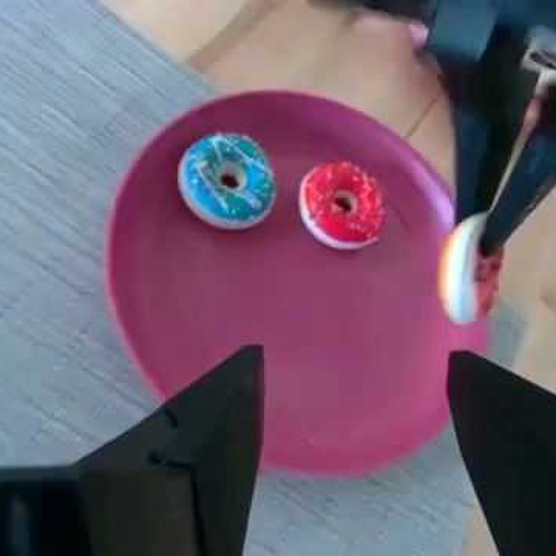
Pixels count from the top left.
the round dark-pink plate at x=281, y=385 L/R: Left
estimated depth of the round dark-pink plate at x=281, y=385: 24.0 centimetres
